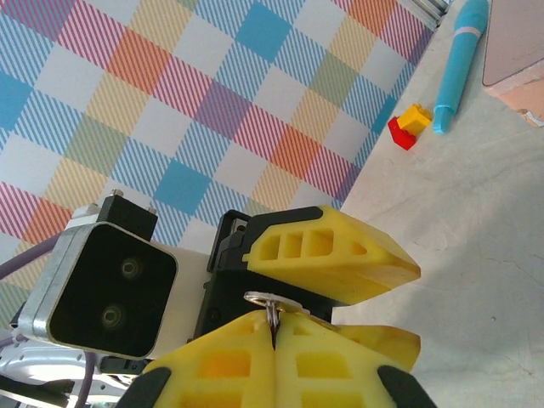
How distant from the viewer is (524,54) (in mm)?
326

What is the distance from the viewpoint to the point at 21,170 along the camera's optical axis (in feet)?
1.960

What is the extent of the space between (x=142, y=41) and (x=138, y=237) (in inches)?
23.62

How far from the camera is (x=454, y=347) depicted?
0.345 m

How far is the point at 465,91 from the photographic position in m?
0.504

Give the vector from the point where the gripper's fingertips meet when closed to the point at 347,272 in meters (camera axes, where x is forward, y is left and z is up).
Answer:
(0.022, -0.026, 0.012)

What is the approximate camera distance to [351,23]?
27.49 inches

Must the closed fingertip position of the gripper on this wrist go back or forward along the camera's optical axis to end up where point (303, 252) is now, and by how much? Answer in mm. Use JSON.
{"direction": "forward", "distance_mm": 30}

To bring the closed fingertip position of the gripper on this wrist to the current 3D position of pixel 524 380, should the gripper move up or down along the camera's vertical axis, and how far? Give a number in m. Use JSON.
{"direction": "down", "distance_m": 0.113}

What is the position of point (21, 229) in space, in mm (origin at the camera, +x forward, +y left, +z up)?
(614, 458, -44)

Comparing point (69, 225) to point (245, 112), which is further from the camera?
point (245, 112)

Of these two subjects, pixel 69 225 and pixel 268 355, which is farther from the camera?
pixel 69 225

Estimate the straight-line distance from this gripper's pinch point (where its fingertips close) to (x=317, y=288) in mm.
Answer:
49

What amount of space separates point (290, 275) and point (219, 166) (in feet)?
1.874

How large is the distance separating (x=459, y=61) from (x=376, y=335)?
1.798 feet

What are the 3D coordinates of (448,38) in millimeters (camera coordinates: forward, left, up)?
(609, -332, 307)

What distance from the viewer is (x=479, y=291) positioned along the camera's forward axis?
347 millimetres

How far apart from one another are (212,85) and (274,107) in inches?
5.18

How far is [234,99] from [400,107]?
12.93 inches

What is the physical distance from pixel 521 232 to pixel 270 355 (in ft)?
1.224

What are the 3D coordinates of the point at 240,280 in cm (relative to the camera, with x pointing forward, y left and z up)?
(15.1, 1.3, -3.4)

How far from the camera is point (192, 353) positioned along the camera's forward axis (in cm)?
6.9

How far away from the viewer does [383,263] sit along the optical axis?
10.2 cm

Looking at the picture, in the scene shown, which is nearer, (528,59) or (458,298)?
(528,59)

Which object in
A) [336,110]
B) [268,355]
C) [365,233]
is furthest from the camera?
[336,110]

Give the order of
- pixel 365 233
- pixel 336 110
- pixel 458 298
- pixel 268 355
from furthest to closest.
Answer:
pixel 336 110 → pixel 458 298 → pixel 365 233 → pixel 268 355

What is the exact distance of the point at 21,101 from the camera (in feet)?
1.901
